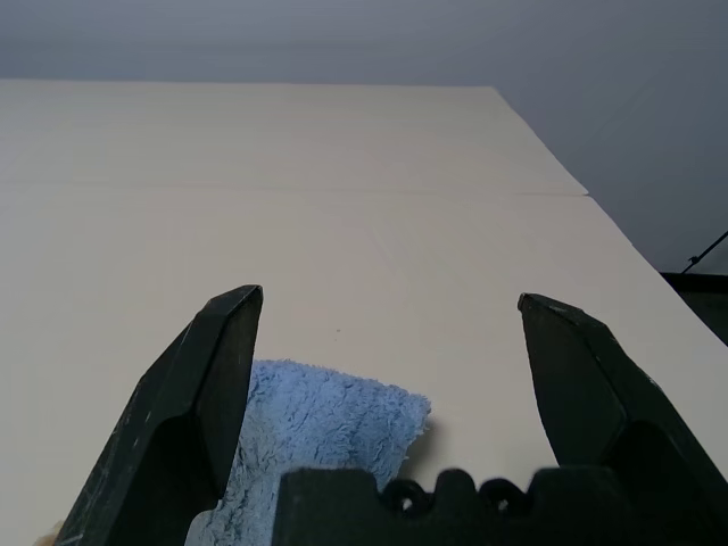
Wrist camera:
For the surface at (505, 406) versus the surface at (345, 209), the deeper object is the surface at (345, 209).
The camera is separated from the surface at (578, 107) by 80.8 cm.
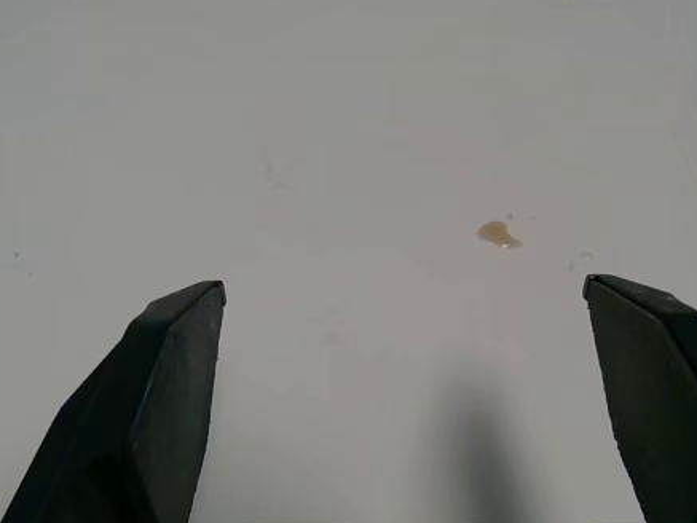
For the surface at (458, 70) versus the surface at (412, 230), the deeper object is the surface at (458, 70).
The camera is separated from the surface at (452, 198) by 23.1 cm.
